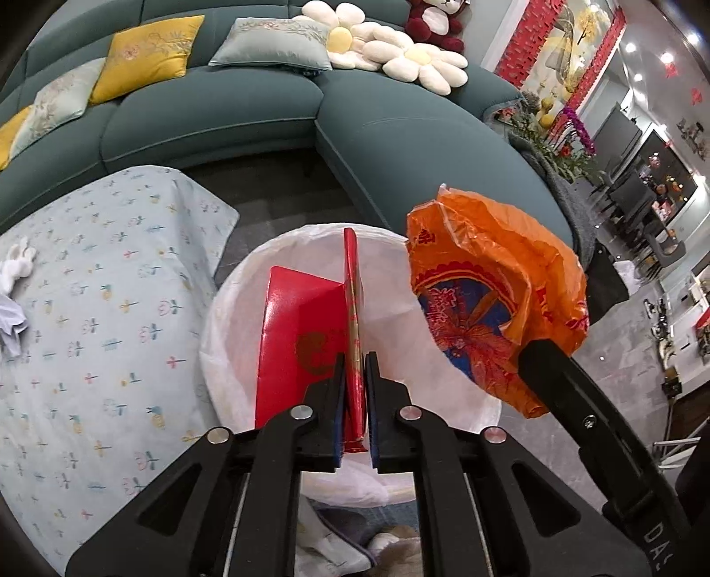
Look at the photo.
How far into the scene is the white-lined trash bin at pixel <231, 320>, counting from the camera? Give it in metres. Tell me briefly.
Answer:
It's 0.185 m away.
Can you measure the point at <562, 153> to the teal sectional sofa at pixel <400, 133>? Give it in metres. Tell me briefly.
Answer:
2.217 m or so.
Where in the image do you see the flat red box, and how far from the camera (in metres)?
Answer:
<306, 342>, 0.127 m
